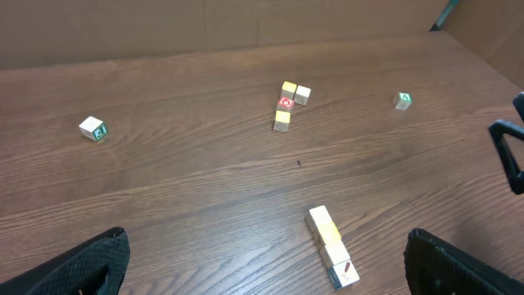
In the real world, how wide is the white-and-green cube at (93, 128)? 4.0 cm
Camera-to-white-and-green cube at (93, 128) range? 47.9 cm
